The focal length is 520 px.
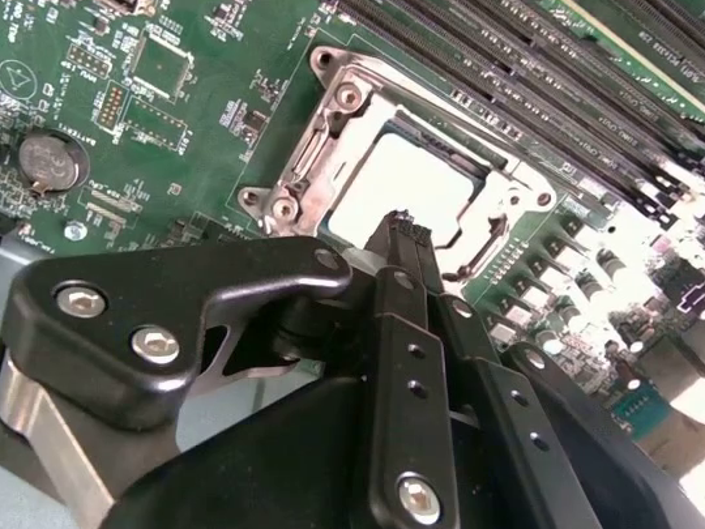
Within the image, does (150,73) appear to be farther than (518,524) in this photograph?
Yes

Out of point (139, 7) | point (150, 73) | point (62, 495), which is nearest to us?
point (62, 495)

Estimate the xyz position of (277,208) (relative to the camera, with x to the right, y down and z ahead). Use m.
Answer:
(-0.027, -0.020, 0.188)

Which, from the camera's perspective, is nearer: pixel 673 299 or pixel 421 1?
pixel 421 1

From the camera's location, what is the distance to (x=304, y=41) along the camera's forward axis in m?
0.168

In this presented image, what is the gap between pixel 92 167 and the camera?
189 mm

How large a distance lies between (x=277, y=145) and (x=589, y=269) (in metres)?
0.133

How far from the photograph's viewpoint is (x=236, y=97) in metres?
0.177

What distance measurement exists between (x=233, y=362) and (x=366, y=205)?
9.6 centimetres

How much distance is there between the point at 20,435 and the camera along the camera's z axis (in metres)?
0.078

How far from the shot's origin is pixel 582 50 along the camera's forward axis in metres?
0.165

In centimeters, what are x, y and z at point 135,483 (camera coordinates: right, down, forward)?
(-2.6, 2.6, 6.1)

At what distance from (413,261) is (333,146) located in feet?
0.188

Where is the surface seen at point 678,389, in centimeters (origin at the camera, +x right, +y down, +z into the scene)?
(13.4, 5.1, 20.7)

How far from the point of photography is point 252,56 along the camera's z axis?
6.71 inches

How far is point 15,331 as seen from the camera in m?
0.071

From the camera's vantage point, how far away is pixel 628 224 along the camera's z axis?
19.9cm

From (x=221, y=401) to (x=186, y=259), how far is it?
12.0 cm

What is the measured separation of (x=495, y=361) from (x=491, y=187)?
0.292 ft

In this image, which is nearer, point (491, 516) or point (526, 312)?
point (491, 516)

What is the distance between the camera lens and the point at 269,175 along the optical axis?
190 mm

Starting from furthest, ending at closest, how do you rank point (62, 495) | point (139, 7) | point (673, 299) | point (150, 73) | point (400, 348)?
1. point (673, 299)
2. point (150, 73)
3. point (139, 7)
4. point (400, 348)
5. point (62, 495)

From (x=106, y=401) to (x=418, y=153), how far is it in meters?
0.133
